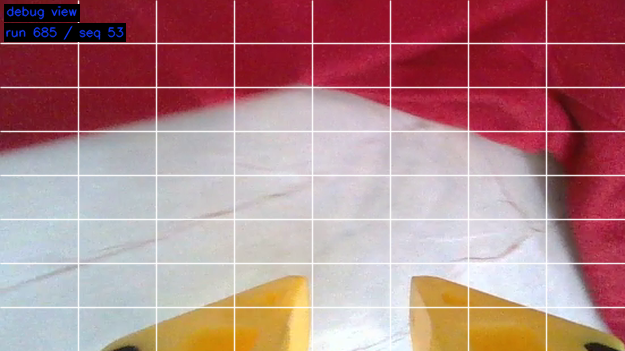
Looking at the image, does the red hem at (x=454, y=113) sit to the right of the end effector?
yes
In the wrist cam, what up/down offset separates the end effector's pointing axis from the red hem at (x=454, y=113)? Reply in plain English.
Nudge it 1.9 cm up.
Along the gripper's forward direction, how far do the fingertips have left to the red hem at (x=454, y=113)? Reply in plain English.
Around 5.4 cm to go.
